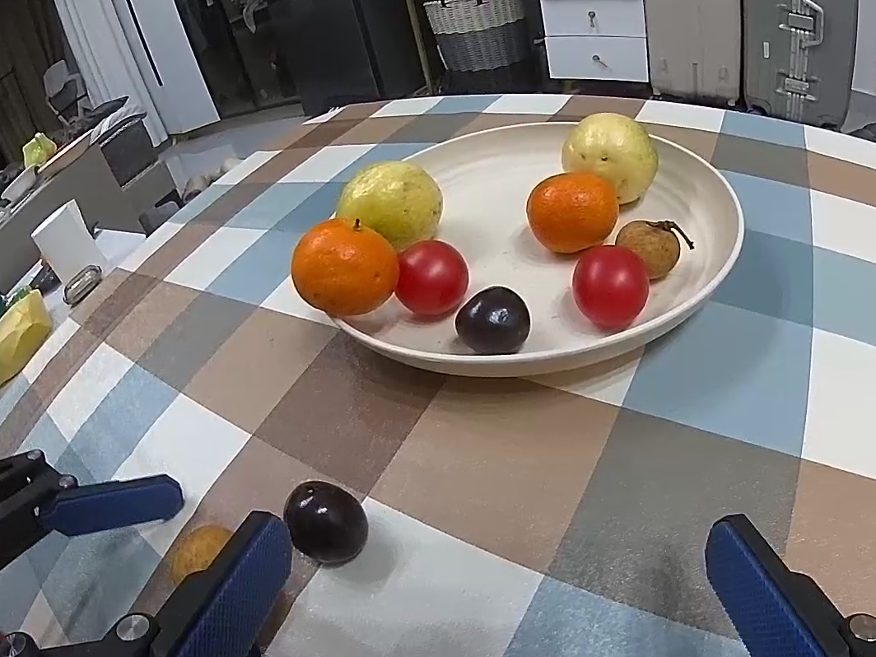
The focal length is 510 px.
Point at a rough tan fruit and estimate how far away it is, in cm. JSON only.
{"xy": [650, 240], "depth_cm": 20.1}
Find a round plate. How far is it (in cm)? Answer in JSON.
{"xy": [486, 174], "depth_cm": 30.3}
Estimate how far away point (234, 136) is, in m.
2.68
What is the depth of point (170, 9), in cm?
223.6
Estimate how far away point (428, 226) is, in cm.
24.7
